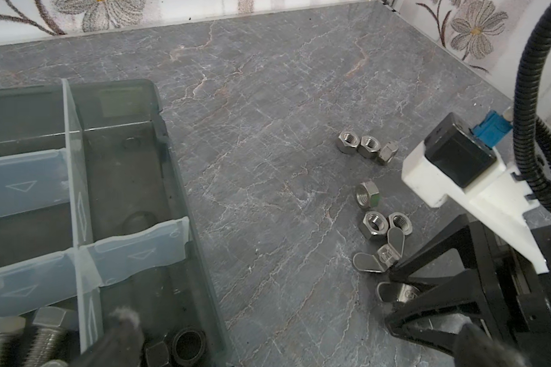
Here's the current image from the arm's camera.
> Is the shiny silver nut at [374, 225] left or right of the robot hand? Reply in plain English.
To reach the shiny silver nut at [374, 225], the hand has to go right.
> State the distance between the gripper fingertips and the dark grey organizer box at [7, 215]. (in millimeters) Reply in plain English.
From the fingertips, the distance to the dark grey organizer box comes to 237 mm.
> How far should I advance the hand so its fingertips are level with the shiny silver nut at [374, 225], in millimeters? Reply in plain English.
The shiny silver nut at [374, 225] lies ahead of the gripper tips, along the gripper axis, by 178 mm.
